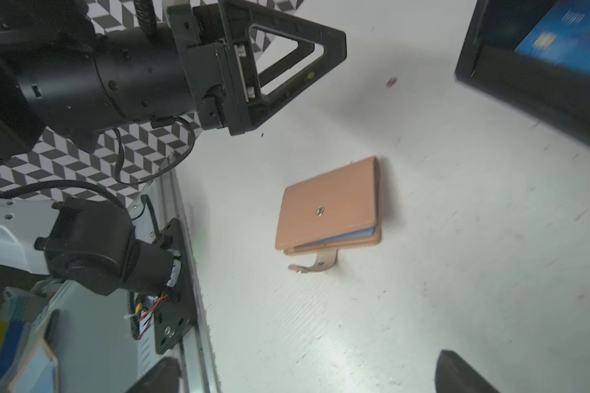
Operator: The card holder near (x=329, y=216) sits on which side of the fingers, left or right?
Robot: Right.
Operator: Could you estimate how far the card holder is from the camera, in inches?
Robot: 9.7 inches.
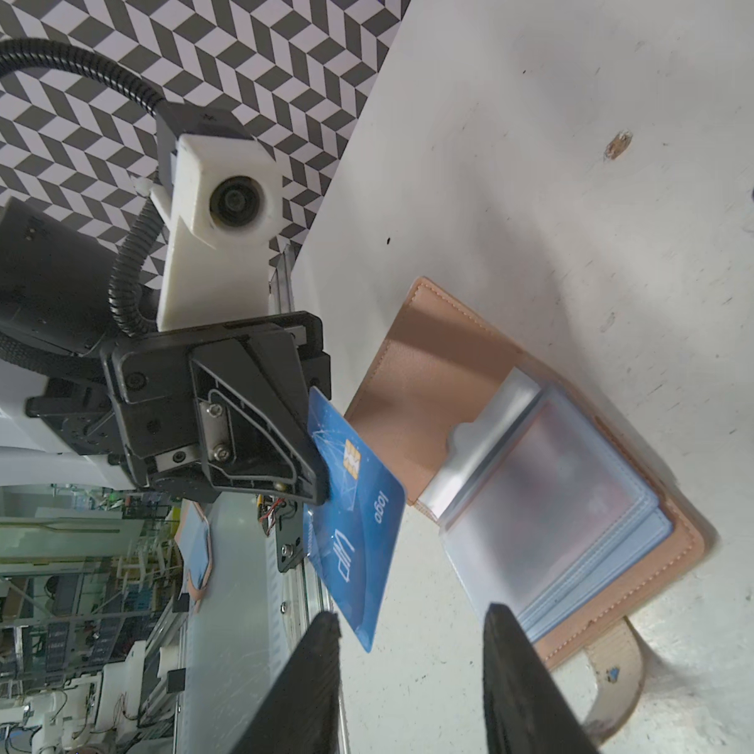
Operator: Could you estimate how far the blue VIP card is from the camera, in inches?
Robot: 5.2 inches.
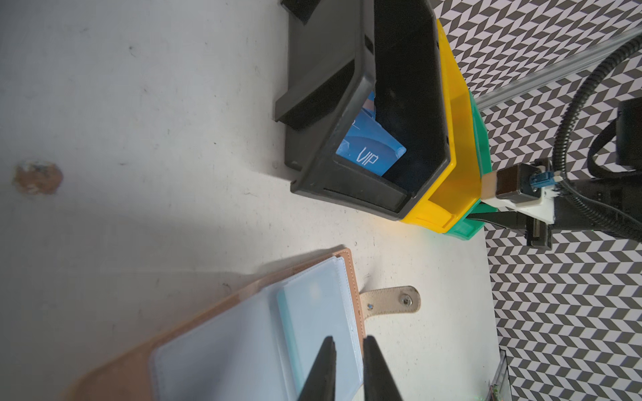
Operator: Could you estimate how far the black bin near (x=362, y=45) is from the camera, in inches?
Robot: 4.1 inches.
